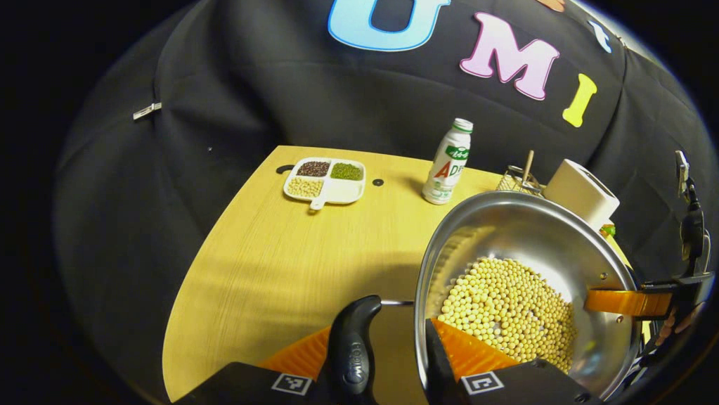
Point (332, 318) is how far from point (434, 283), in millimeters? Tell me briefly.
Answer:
My estimate is 153 mm.
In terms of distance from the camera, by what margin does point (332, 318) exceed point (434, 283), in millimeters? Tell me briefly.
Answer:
Looks like 79 mm.
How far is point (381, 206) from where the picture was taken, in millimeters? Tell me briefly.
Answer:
Its depth is about 444 mm.
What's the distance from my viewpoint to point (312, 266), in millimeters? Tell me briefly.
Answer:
Estimated at 311 mm.
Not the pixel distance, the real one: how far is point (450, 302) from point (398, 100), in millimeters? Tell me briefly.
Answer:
~564 mm
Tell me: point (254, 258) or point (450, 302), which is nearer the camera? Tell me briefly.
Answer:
Looks like point (450, 302).
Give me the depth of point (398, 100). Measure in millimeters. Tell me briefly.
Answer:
Roughly 549 mm.
